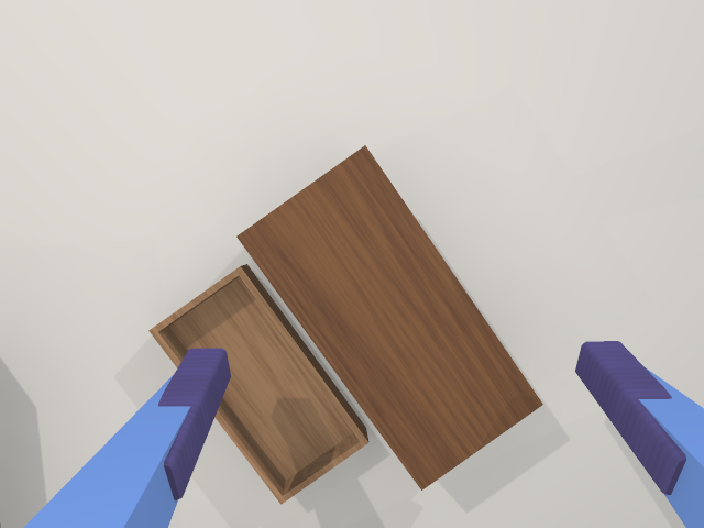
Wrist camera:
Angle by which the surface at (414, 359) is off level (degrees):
0 degrees
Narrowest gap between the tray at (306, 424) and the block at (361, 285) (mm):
7 mm
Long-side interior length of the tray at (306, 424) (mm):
61 mm
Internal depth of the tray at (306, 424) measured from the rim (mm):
8 mm
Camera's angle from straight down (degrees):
4 degrees
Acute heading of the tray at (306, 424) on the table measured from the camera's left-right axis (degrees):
55 degrees
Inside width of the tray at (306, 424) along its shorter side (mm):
28 mm
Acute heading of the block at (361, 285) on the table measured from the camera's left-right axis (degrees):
55 degrees
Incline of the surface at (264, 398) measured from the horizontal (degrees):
0 degrees
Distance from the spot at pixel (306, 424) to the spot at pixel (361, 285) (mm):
54 mm
